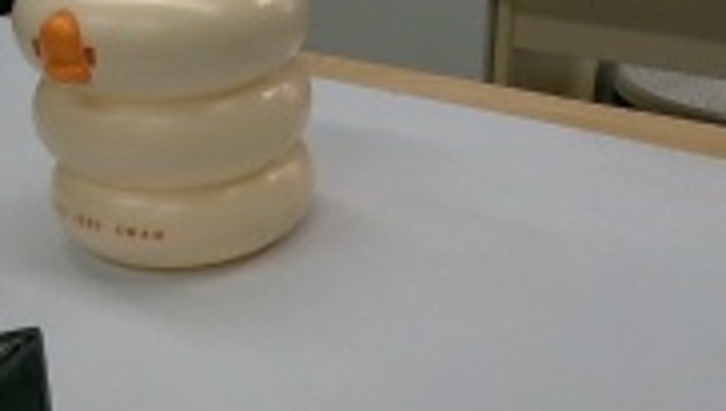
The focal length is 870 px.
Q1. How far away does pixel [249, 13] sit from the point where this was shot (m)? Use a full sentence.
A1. Relative to the camera, pixel [249, 13] sits at a depth of 0.290 m.

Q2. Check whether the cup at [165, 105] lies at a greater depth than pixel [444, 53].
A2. no

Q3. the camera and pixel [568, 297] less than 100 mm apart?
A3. no

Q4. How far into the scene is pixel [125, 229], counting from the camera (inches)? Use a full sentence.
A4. In camera coordinates, pixel [125, 229] has a depth of 12.0 in.

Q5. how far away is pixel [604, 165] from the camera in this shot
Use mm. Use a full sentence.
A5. Pixel [604, 165] lies at roughly 400 mm from the camera.

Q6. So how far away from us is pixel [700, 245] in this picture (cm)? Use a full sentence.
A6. Pixel [700, 245] is at a depth of 33.3 cm.

